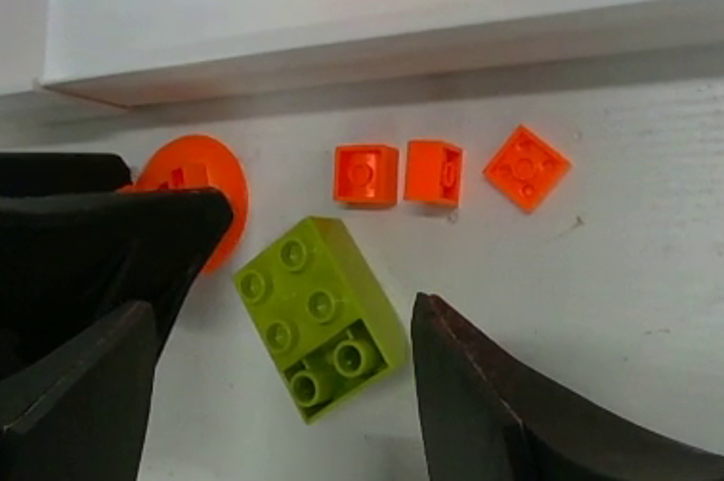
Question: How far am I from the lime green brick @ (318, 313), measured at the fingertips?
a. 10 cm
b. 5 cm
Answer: b

